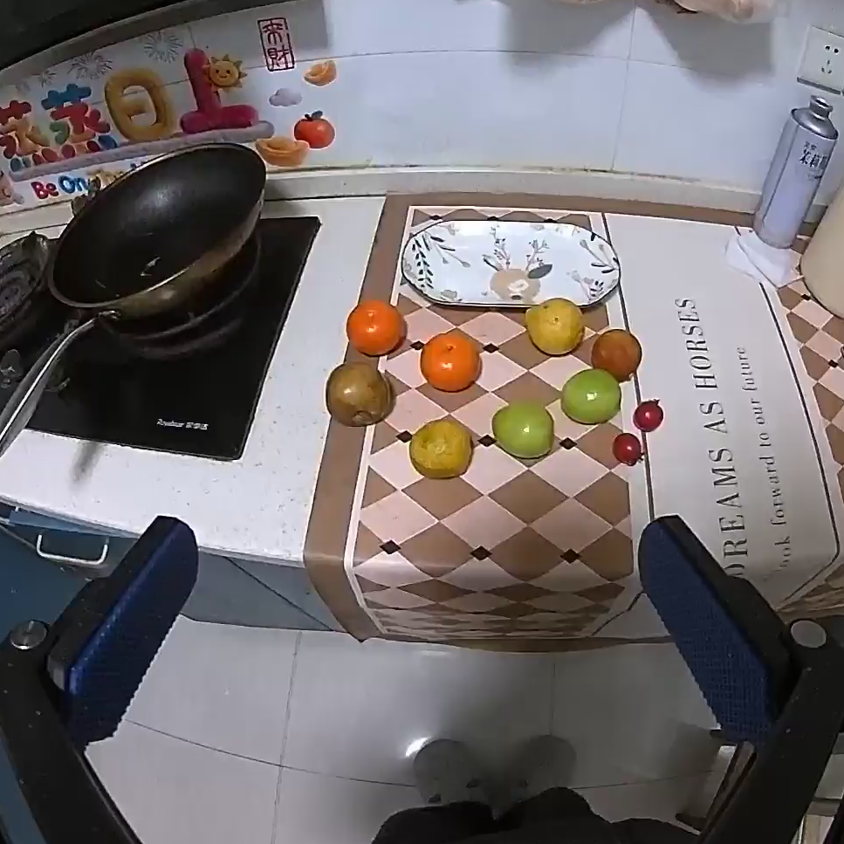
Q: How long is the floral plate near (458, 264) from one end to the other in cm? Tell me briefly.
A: Looks like 28.2 cm.
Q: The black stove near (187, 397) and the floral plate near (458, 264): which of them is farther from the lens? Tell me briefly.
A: The floral plate, I'd say.
